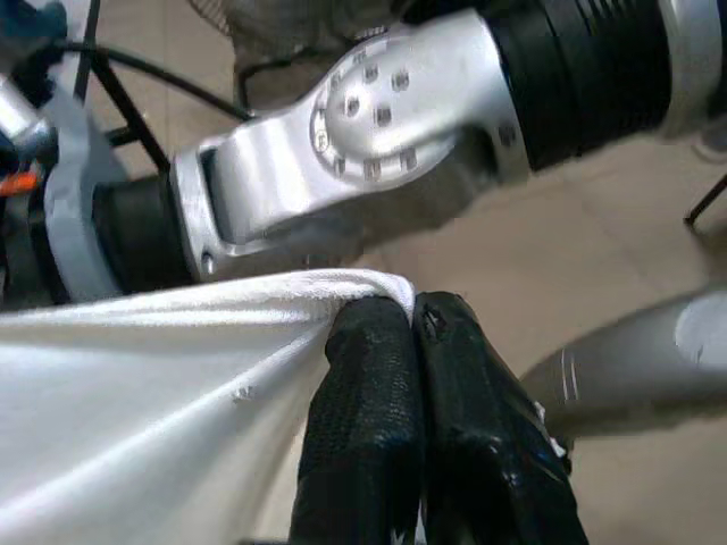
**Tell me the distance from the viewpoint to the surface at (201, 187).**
6.5 in or so.

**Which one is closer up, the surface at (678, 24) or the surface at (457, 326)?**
The surface at (457, 326), I think.

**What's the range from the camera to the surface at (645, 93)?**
It's 5.9 in away.

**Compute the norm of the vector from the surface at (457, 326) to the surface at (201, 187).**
That's roughly 4.8 in.

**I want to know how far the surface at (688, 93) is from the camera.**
Close to 5.8 in.

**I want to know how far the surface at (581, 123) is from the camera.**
That's 6.1 in.

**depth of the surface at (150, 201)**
Approximately 6.5 in.

